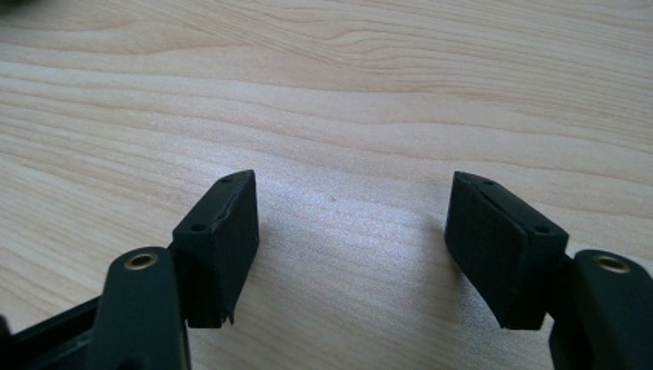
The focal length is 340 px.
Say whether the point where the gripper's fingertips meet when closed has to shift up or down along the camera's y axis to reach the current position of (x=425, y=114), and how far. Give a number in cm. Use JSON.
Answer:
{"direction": "up", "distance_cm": 3.4}

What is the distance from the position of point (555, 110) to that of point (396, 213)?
82 millimetres

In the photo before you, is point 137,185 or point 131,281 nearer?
point 131,281

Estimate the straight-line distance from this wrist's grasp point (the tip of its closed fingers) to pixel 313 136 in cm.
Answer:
3.1

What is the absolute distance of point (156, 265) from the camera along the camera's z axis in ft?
0.200

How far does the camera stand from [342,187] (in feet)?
0.375

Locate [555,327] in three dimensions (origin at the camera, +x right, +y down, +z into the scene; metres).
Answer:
(0.044, 0.028, 0.064)

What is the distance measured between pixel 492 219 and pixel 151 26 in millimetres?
166

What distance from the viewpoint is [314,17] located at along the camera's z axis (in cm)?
15.9

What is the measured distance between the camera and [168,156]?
120mm

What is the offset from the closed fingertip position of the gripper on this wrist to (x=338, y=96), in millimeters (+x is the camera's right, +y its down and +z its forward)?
(-4, -42, 23)

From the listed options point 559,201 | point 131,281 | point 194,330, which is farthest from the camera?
point 559,201

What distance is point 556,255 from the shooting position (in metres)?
0.063

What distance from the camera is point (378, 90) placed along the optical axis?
0.448 feet

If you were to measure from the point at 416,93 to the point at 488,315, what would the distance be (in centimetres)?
8.6

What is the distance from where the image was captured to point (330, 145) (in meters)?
0.123

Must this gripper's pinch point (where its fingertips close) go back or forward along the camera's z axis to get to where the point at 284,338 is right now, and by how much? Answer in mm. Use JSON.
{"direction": "back", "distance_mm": 21}

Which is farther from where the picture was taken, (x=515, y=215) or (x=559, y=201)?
(x=559, y=201)

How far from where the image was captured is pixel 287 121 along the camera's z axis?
0.422 feet

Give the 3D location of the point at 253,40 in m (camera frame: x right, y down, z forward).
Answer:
(-0.033, -0.065, 0.151)

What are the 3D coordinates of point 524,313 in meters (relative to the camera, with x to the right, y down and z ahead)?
(0.041, 0.026, 0.068)

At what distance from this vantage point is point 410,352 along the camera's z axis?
0.090 metres

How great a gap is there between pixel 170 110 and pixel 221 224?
8.5 cm

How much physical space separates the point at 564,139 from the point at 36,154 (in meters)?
0.195

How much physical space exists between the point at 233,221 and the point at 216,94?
0.261 ft

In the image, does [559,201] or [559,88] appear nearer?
[559,201]

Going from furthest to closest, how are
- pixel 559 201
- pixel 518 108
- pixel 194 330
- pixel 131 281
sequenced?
pixel 518 108 → pixel 559 201 → pixel 194 330 → pixel 131 281
